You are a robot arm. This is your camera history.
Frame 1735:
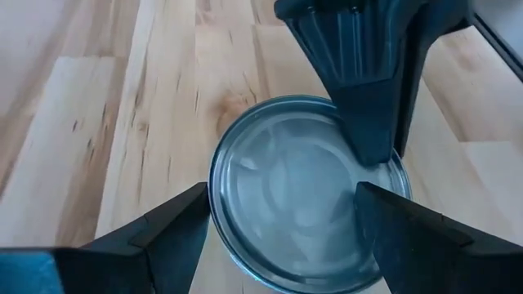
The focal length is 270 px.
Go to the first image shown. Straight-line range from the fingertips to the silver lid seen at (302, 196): 0.7 cm.
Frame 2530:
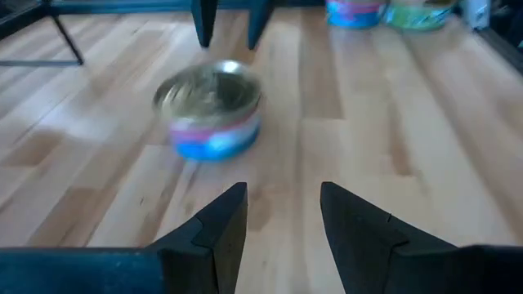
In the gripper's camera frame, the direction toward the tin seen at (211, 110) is up.
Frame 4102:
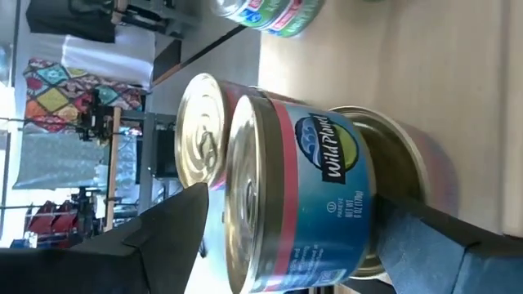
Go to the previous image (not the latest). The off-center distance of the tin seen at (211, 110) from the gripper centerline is 4.8 cm left.
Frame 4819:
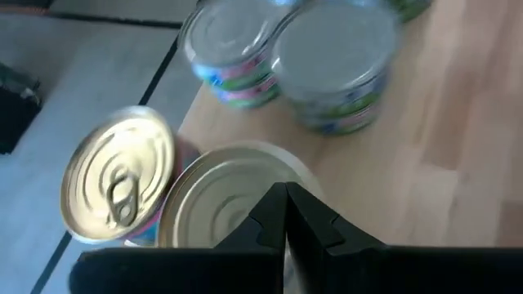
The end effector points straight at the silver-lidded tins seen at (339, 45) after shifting 3.7 cm right and 6.0 cm up.
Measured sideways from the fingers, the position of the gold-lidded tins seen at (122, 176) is 9.5 cm left.
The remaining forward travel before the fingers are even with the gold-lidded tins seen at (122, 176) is 4.7 cm.
